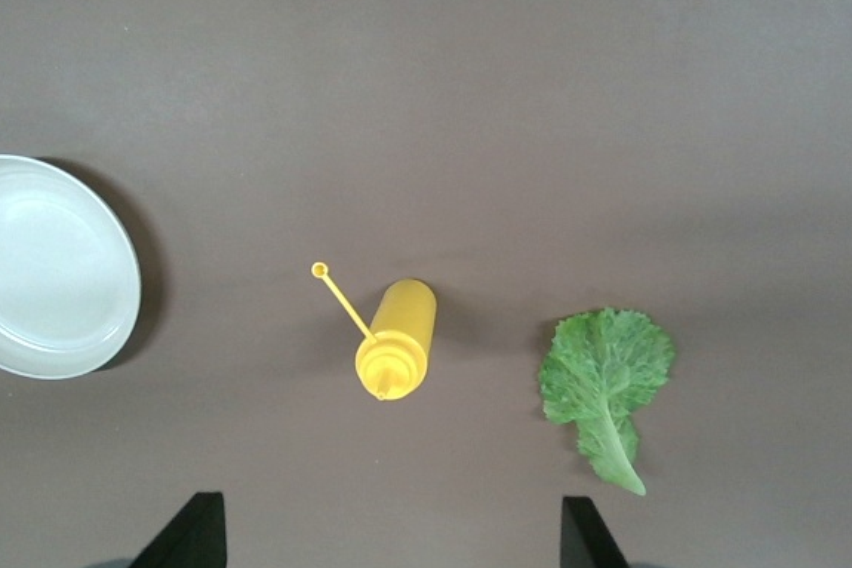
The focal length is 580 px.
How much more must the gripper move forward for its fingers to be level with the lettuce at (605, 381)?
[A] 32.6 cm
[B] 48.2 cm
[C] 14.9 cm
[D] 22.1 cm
A
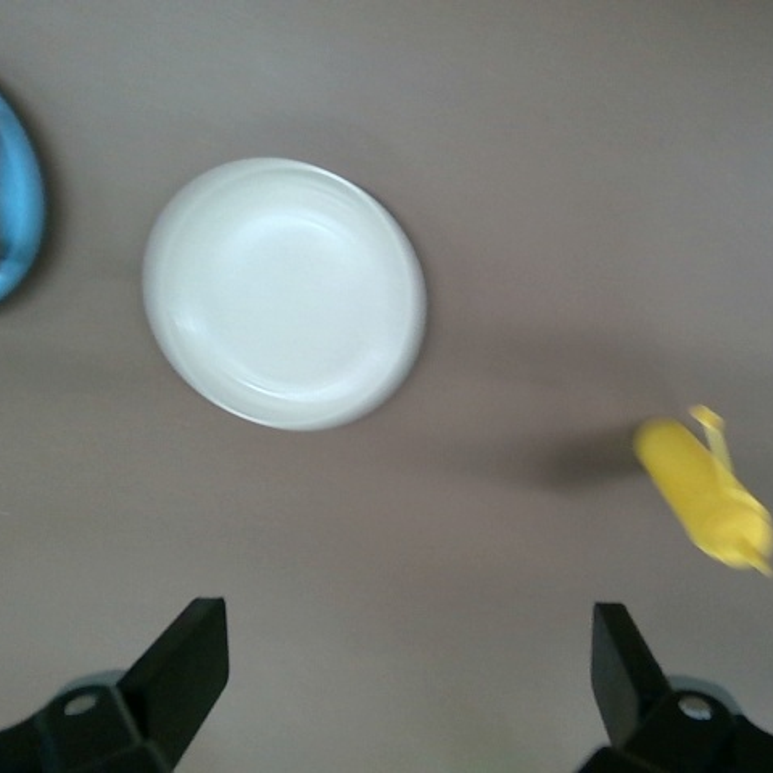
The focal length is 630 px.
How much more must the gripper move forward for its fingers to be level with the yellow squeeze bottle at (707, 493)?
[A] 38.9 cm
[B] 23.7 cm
B
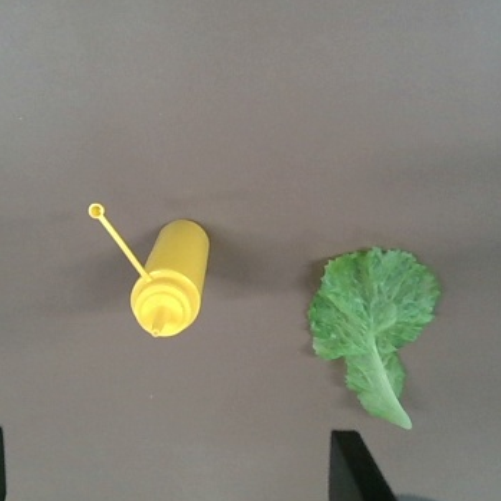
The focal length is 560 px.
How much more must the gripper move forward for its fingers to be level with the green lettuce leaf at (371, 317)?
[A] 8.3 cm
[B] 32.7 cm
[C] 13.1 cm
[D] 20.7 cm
B
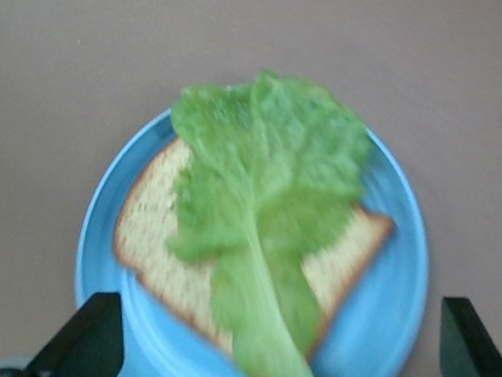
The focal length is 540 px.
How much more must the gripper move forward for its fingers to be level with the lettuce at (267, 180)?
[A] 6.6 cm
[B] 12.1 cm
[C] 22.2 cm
B
